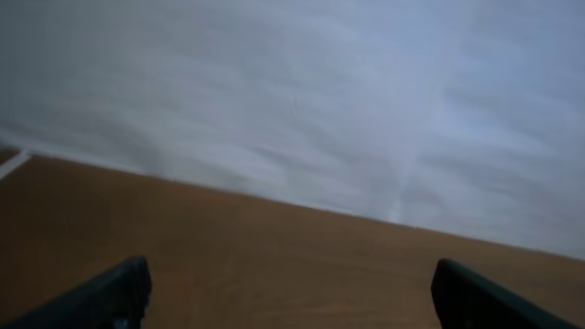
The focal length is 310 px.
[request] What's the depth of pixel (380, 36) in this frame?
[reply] 55.0 centimetres
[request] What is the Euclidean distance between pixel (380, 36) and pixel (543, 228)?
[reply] 57.8 centimetres
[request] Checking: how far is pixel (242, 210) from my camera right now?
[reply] 62.3 centimetres
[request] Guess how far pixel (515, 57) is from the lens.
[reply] 55.6 centimetres
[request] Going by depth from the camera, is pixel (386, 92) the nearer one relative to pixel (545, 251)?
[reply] yes
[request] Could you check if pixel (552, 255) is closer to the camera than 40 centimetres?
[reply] no
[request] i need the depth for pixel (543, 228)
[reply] 69.8 centimetres
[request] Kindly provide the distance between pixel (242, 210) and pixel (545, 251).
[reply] 70.9 centimetres
